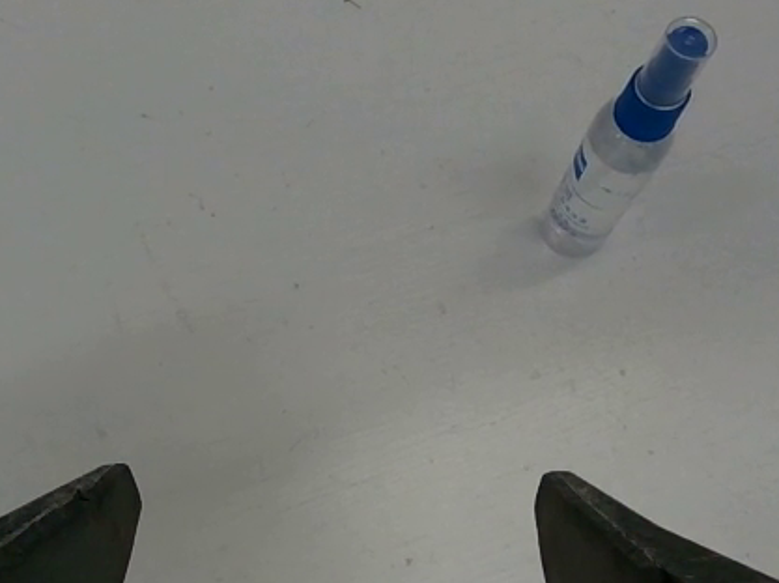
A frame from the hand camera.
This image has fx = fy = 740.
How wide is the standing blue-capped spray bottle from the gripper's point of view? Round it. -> About 1 inch.
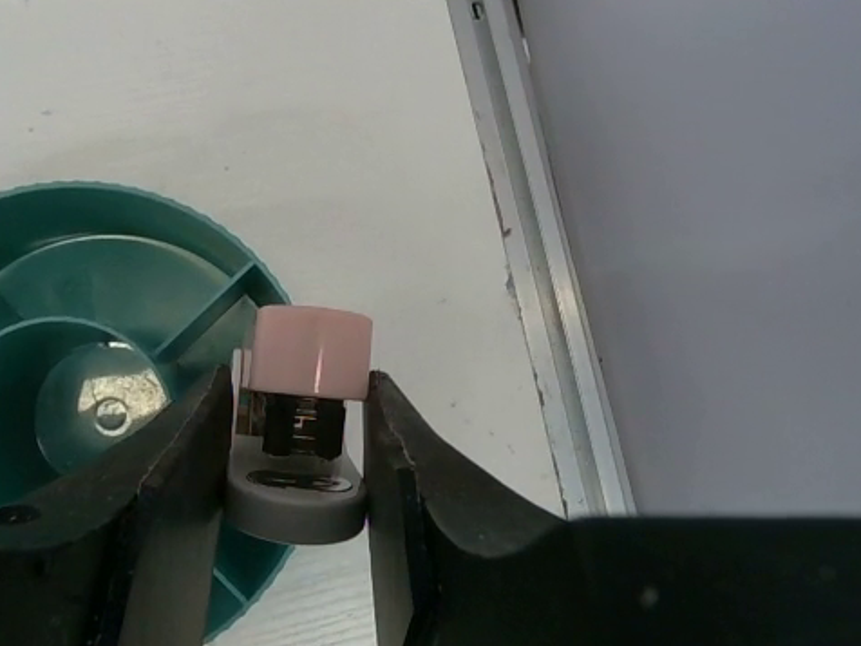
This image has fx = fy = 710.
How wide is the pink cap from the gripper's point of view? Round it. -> About 1 inch.
